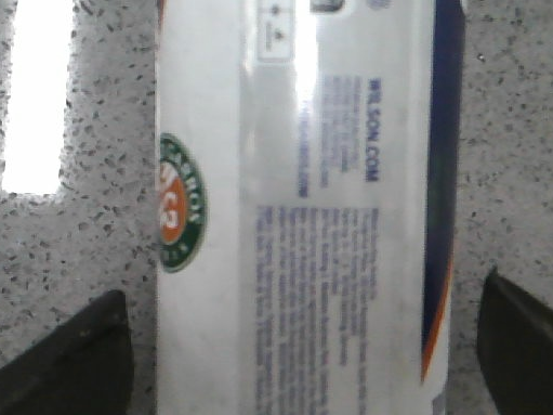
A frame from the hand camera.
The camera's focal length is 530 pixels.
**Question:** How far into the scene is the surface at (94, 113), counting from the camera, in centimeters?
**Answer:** Approx. 15.8 cm.

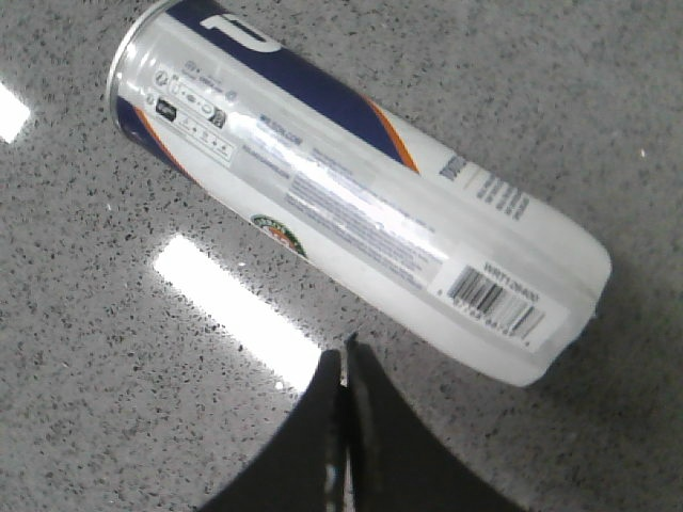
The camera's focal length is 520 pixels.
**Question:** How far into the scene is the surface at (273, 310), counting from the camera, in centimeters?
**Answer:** Approx. 26.7 cm.

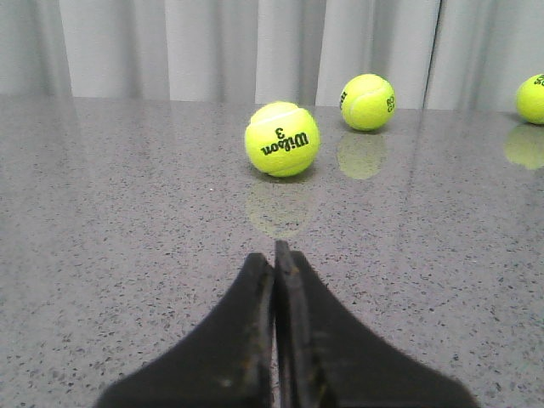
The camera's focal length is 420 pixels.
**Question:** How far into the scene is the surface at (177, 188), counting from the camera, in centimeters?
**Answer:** Approx. 35.4 cm.

